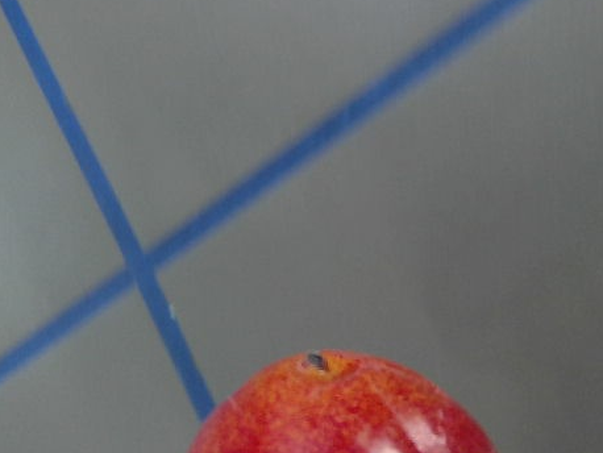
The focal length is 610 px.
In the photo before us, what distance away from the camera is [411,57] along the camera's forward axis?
0.721ft

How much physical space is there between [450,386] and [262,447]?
0.107 m

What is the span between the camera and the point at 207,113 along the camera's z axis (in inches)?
9.73

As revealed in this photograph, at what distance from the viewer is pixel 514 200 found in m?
0.209

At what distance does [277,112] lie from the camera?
0.237 meters

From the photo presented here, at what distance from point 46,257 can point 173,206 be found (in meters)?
0.069

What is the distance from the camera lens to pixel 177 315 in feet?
0.827

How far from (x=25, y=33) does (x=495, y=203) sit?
0.738 feet

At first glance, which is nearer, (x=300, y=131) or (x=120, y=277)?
(x=300, y=131)

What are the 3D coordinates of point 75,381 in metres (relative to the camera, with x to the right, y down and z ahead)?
(-0.099, 0.067, 0.268)

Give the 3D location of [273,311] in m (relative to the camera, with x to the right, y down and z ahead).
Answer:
(-0.011, 0.033, 0.238)

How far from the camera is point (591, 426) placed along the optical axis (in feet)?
0.662

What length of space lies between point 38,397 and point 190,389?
0.077m

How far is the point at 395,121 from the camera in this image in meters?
0.222

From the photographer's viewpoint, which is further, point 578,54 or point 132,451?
point 132,451

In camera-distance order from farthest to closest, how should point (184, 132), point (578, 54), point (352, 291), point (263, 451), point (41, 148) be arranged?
point (41, 148) → point (184, 132) → point (352, 291) → point (578, 54) → point (263, 451)

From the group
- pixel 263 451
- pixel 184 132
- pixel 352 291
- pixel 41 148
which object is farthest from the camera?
pixel 41 148

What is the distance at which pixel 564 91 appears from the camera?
0.666 ft

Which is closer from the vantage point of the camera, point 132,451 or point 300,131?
point 300,131

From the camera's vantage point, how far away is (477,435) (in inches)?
5.34

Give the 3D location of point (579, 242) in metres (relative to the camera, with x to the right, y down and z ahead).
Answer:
(0.092, 0.005, 0.202)

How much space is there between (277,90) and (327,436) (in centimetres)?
14.8

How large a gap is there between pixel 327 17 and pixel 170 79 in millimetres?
72
